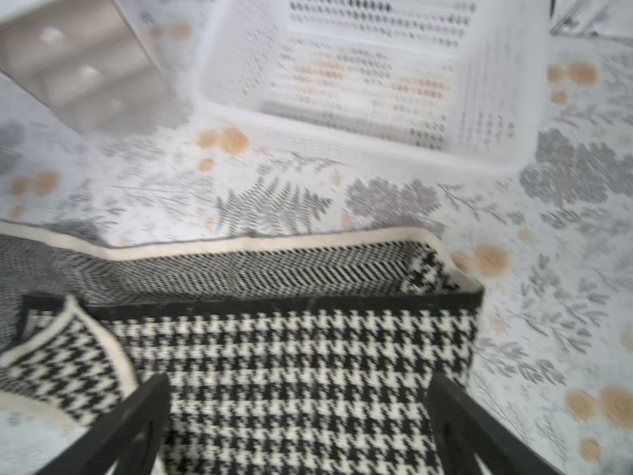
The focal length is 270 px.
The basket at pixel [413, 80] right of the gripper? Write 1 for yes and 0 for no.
1
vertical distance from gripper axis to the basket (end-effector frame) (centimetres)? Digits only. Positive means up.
10.6
